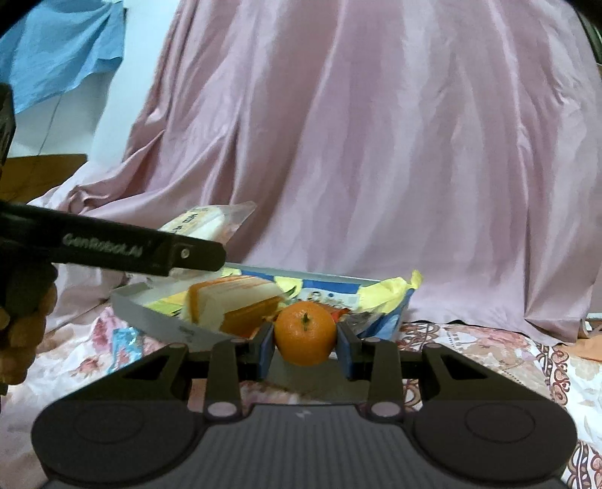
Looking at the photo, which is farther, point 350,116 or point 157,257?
point 350,116

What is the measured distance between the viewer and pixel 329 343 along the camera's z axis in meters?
0.126

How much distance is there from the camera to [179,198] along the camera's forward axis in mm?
467

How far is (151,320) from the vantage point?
26.4 centimetres

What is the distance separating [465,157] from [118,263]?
492 millimetres

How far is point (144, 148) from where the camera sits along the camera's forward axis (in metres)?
0.522

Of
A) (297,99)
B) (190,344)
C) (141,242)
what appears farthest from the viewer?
(297,99)

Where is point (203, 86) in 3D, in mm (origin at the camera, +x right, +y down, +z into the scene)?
(-240, -413, 532)

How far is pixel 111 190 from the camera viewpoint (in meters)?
0.525

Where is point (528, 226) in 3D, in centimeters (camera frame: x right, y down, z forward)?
(43.1, -6.6, 40.5)

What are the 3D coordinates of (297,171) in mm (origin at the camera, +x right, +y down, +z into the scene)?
(-16, -189, 570)

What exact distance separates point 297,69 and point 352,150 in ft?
0.722

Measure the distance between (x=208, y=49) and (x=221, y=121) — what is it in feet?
0.715

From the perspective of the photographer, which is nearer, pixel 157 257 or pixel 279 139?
pixel 157 257

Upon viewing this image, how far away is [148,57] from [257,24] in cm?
82.8

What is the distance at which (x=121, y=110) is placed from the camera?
37.59 inches

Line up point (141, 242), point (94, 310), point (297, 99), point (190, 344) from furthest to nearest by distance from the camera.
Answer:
point (297, 99)
point (94, 310)
point (190, 344)
point (141, 242)

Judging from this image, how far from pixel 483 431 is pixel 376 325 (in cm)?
24.2

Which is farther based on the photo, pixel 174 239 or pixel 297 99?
pixel 297 99

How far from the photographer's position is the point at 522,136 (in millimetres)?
383

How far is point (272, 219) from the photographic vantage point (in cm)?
59.1

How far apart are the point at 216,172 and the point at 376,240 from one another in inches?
12.74

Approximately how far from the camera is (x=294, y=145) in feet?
1.847
